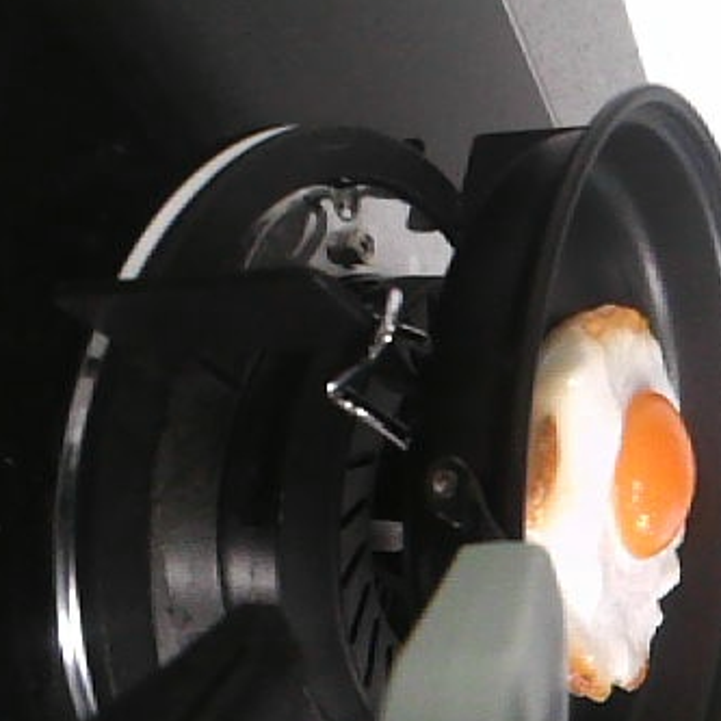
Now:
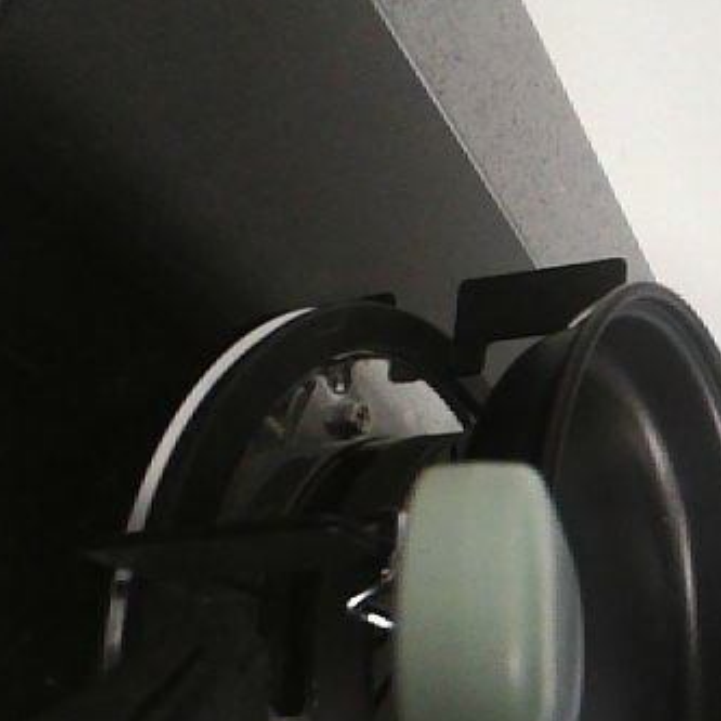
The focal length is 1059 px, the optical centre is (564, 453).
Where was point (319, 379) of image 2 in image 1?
[325, 203]
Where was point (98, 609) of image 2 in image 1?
[66, 383]
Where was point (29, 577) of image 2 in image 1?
out of view
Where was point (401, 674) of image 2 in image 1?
moved
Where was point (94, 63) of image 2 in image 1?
out of view
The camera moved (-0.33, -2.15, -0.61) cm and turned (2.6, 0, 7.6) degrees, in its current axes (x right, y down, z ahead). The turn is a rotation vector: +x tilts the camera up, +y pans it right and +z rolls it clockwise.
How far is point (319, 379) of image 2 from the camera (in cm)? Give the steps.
Same point in image 1: (325, 203)
Lens distortion: small
Without the rotation = (325, 203) rotated by (-2.6, 0, -7.6) degrees = (300, 286)
Parallax in y = 286 - 379 = -93 px
Pixels from centre = 286 - 453 = -167 px
Depth = (focal length * move down - pixels from centre * move ahead) / parallax = (1059 * (-2.15) - (-167) * (-0.61)) / (-93) = (-2276.85 - 101.87) / (-93) = -2378.72 / (-93) = 25.6 cm
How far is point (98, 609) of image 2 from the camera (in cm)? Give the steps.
Same point in image 1: (66, 383)
Lens distortion: small
Without the rotation = (66, 383) rotated by (-2.6, 0, -7.6) degrees = (65, 497)
Parallax in y = 497 - 609 = -112 px
Pixels from centre = 497 - 453 = 44 px
Depth = (focal length * move down - pixels from centre * move ahead) / parallax = (1059 * (-2.15) - 44 * (-0.61)) / (-112) = (-2276.85 - (-26.84)) / (-112) = -2250.01 / (-112) = 20.1 cm
